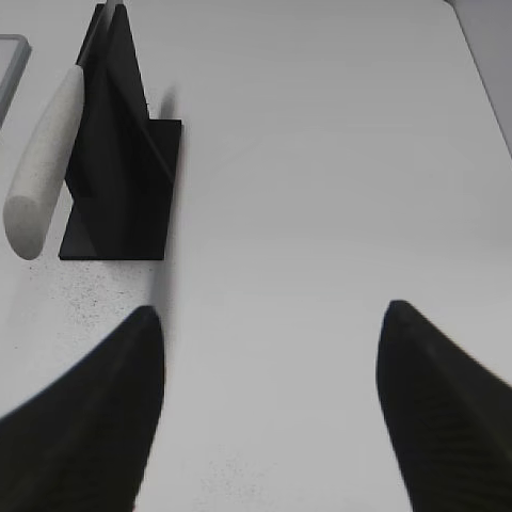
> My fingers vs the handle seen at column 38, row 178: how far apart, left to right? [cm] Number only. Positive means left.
+11.0
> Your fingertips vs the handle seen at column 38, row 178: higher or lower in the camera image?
lower
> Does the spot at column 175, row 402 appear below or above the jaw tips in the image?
below
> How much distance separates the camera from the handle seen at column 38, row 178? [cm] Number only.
25.2
